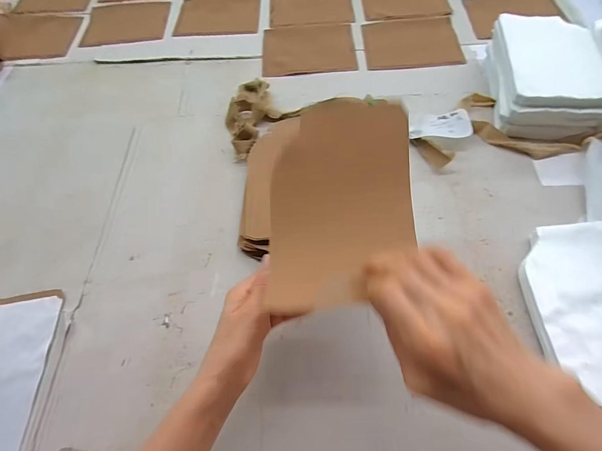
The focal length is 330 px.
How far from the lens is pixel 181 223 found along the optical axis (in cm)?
47.5

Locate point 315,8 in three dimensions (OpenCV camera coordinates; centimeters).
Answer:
(3.3, -49.9, 76.0)

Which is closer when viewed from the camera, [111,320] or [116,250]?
[111,320]

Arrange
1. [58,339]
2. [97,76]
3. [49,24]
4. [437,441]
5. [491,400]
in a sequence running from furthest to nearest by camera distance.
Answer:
[49,24] > [97,76] > [58,339] > [437,441] > [491,400]

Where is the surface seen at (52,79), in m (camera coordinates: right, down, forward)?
(-0.500, -0.294, 0.673)

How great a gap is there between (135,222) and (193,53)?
40.8 cm

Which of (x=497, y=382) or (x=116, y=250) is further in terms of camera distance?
(x=116, y=250)

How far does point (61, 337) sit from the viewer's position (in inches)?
15.45

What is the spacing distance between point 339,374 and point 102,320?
0.958 feet

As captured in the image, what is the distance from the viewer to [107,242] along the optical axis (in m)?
0.466

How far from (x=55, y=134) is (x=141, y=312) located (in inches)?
16.24

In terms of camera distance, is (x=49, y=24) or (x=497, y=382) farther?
(x=49, y=24)

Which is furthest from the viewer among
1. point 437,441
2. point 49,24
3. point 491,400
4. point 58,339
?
point 49,24

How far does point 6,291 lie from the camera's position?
432 millimetres

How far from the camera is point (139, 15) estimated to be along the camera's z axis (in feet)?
2.547

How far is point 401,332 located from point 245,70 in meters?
0.609

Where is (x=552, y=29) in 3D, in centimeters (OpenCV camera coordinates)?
(41.1, -32.0, 53.4)

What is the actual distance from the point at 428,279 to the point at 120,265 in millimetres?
399

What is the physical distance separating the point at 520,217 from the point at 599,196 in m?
0.116

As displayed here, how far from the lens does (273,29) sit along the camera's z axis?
72.1cm

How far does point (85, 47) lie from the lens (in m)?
0.732

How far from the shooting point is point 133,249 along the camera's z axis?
0.455 meters

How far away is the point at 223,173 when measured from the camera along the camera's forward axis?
1.709ft
